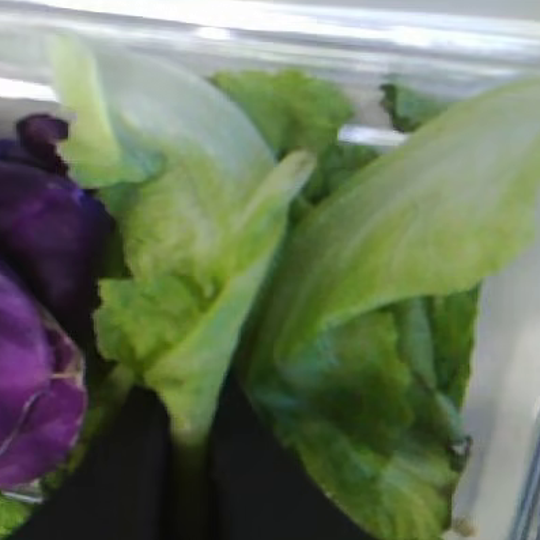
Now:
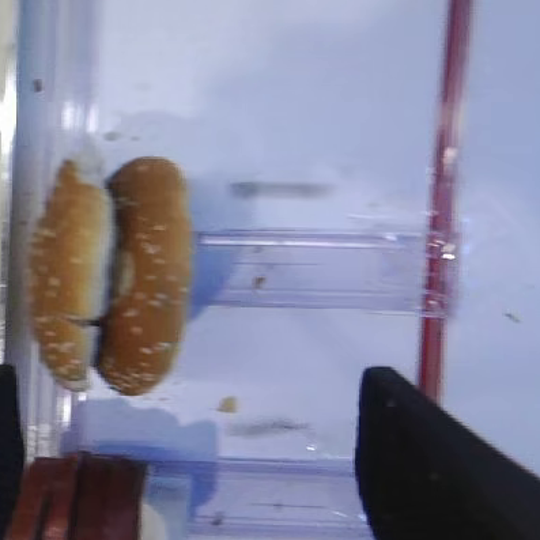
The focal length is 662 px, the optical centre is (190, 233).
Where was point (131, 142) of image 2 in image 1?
out of view
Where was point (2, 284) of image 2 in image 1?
out of view
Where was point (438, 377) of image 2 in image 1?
out of view
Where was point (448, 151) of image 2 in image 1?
out of view
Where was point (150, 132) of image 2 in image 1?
out of view
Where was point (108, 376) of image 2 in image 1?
out of view
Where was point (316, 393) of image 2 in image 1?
out of view
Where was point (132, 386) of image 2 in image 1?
out of view
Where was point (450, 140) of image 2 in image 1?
out of view
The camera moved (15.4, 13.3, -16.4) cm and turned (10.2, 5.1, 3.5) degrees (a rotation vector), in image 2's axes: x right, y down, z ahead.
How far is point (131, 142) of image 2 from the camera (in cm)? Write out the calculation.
Same point in image 1: out of view, so can't triangulate
Depth ≈ 30.7 cm
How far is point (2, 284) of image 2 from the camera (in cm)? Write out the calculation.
Same point in image 1: out of view, so can't triangulate
Depth ≈ 30.0 cm
